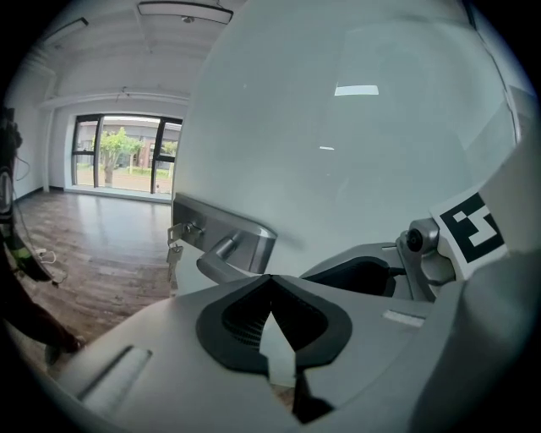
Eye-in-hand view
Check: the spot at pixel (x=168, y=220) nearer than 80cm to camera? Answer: no
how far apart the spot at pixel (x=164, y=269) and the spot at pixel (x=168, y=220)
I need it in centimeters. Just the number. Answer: 111.1
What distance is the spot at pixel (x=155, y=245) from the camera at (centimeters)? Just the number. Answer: 124.0
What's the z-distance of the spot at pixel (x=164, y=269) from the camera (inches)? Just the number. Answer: 40.7
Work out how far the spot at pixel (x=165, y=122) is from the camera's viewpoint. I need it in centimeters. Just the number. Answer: 189.6
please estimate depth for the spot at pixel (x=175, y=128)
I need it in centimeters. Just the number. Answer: 206.6
